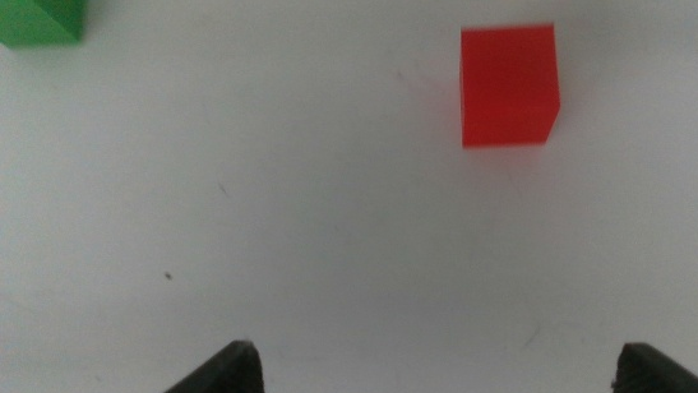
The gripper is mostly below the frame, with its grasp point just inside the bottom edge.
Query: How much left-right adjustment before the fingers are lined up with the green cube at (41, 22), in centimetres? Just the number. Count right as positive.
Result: -23.4
